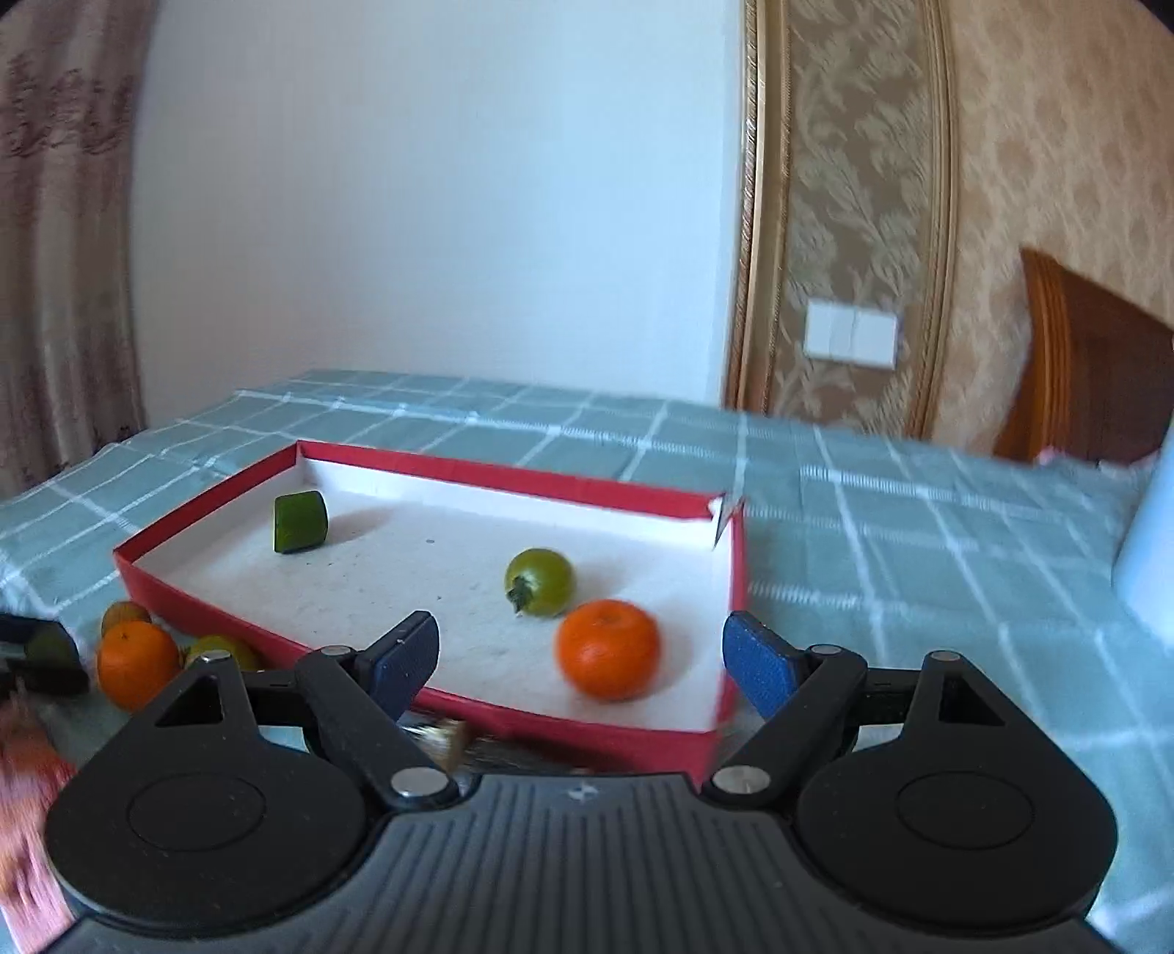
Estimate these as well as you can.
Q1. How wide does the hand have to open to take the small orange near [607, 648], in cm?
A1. 4.2 cm

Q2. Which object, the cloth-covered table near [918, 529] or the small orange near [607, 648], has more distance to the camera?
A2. the cloth-covered table

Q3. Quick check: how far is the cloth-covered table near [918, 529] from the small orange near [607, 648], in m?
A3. 0.301 m

